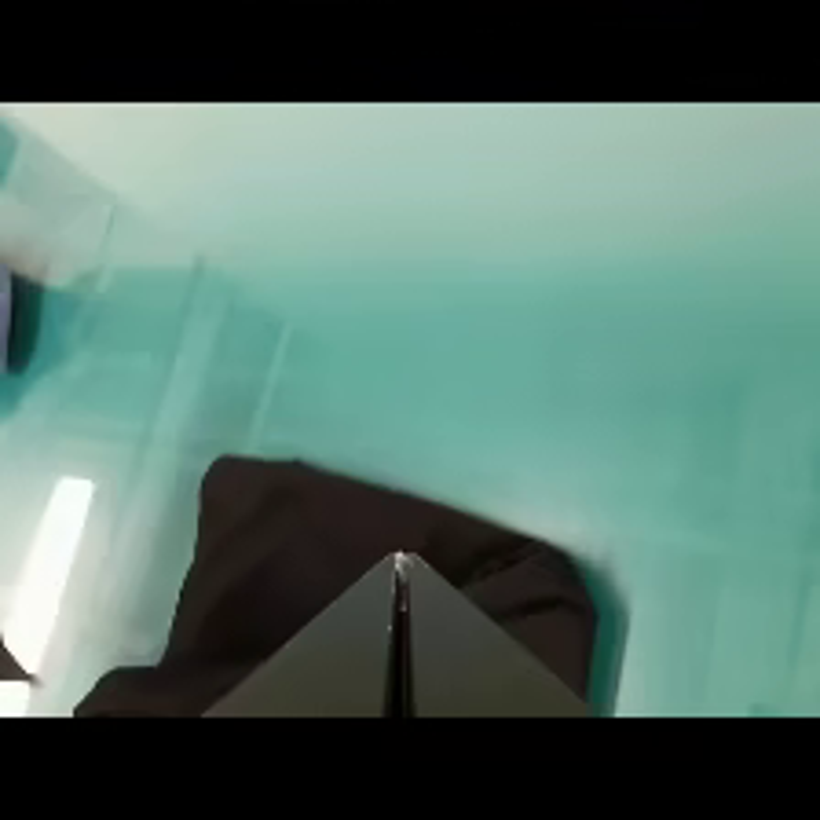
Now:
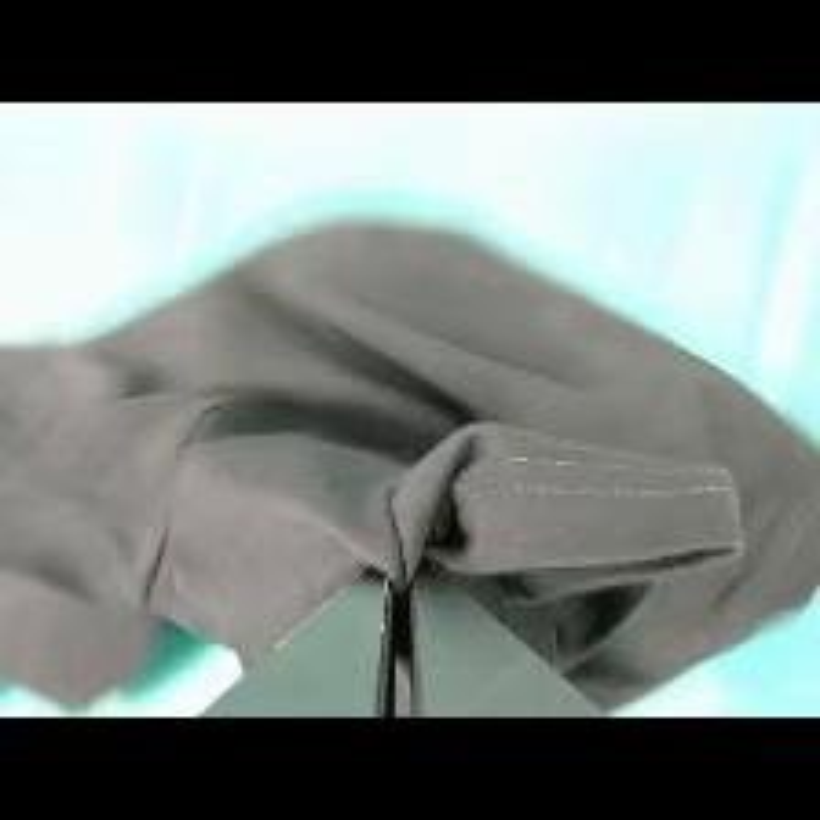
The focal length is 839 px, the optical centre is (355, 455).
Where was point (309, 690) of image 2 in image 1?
moved
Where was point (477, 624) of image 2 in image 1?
on the gripper
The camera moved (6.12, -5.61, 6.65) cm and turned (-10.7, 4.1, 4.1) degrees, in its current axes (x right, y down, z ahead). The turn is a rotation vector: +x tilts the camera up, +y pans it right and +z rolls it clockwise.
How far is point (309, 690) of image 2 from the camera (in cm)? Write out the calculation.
In image 1: it moved, so can't triangulate
Depth ~ 11.0 cm
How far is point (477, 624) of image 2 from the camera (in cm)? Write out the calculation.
In image 1: it moves with the camera, so can't triangulate
Depth ~ 13.2 cm
